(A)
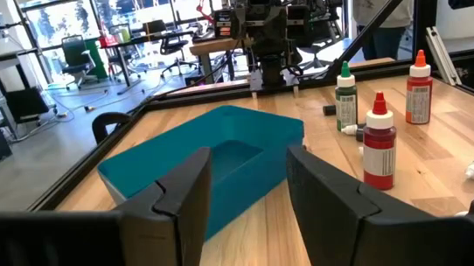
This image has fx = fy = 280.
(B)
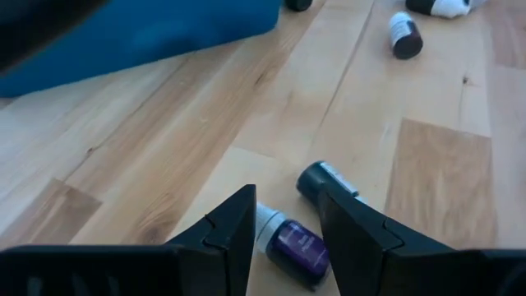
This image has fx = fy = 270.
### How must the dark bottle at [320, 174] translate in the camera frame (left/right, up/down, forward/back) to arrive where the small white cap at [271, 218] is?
0.022 m to the left / 0.017 m down / 0.011 m back

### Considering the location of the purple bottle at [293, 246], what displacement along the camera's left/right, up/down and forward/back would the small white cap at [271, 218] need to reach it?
0.008 m to the right / 0.009 m down / 0.009 m back

